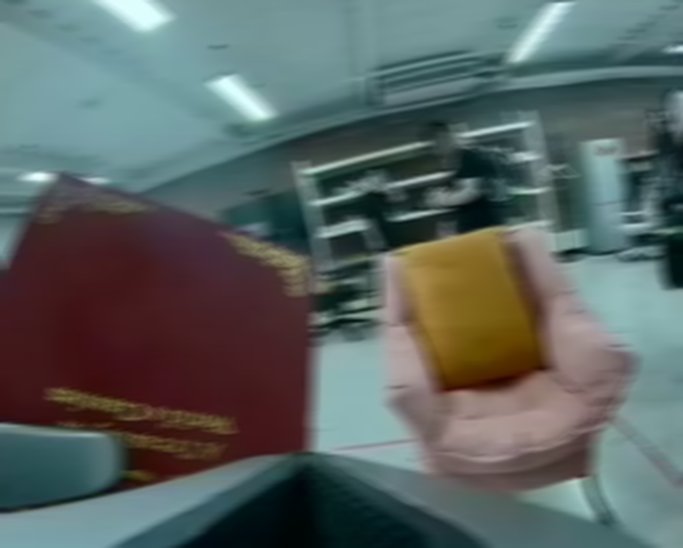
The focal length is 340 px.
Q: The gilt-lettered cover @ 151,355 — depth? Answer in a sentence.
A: It's roughly 0.14 metres from the lens.
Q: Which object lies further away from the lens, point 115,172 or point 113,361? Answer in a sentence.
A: Point 115,172 is deeper.
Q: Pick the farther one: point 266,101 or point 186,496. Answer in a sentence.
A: That's point 266,101.
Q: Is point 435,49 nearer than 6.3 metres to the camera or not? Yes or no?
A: Yes
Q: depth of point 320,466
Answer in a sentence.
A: Its depth is about 0.09 metres.
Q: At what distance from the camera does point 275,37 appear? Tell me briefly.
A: Close to 2.73 metres.
